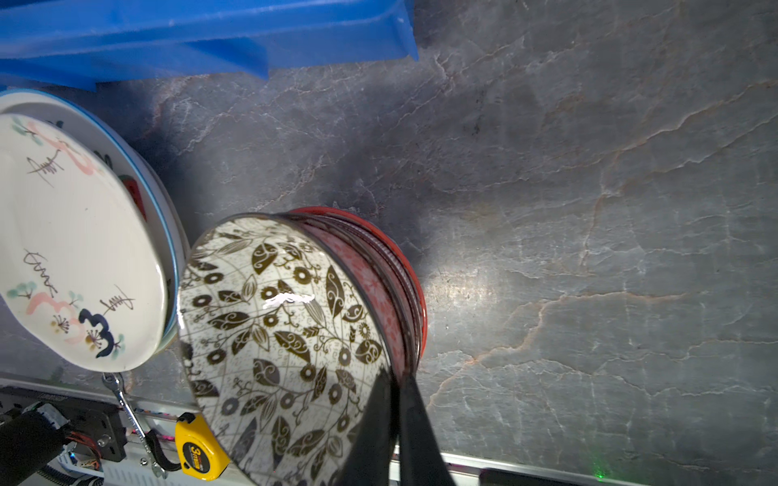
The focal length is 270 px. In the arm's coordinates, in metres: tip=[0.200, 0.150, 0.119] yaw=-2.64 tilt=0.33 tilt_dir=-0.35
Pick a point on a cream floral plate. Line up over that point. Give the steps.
Cream floral plate: pixel (82, 277)
Where the gripper would land: (423, 273)
Gap right in the picture ≈ -0.292 m
Gap up in the picture ≈ -0.017 m
Picture right, in the arm's axes = (cos(yaw), sin(yaw)) = (cos(-2.64), sin(-2.64)) = (-0.877, -0.481)
Picture up, in the arm's axes = (-sin(yaw), cos(yaw)) = (0.481, -0.877)
Move = gap right × picture right + gap up × picture up = -0.292 × (-0.877, -0.481) + (-0.017) × (0.481, -0.877) = (0.248, 0.155) m
Target = tip + move = (0.200, 0.150) + (0.248, 0.155) = (0.448, 0.305) m
Distance to move = √(0.248² + 0.155²) = 0.292 m
Lined up already (within 0.02 m)? 0.292 ≥ 0.02, so no
